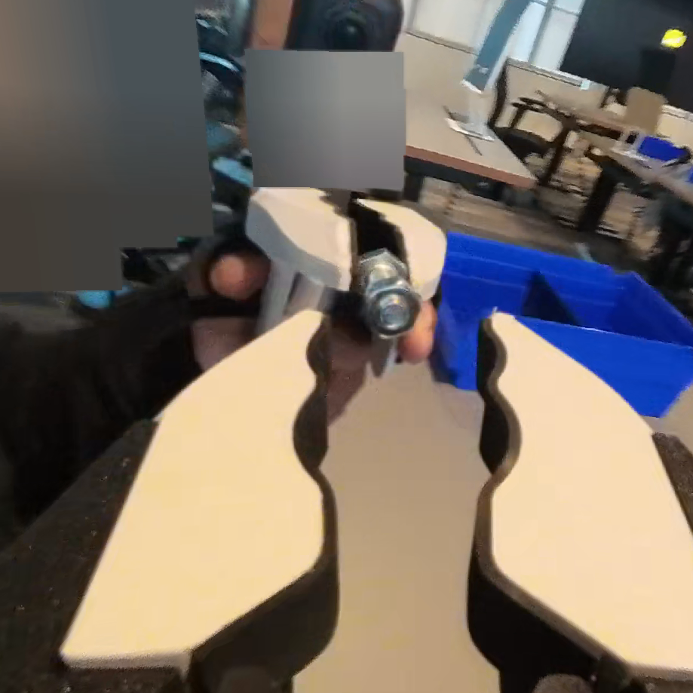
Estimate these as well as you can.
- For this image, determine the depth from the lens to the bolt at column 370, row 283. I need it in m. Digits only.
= 0.156
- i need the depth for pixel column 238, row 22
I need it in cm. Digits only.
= 303.0
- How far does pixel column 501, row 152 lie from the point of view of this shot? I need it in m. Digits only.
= 2.195
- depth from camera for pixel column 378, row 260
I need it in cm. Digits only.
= 16.3
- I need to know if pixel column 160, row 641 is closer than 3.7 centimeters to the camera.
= No
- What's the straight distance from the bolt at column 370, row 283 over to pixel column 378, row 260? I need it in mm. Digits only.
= 10
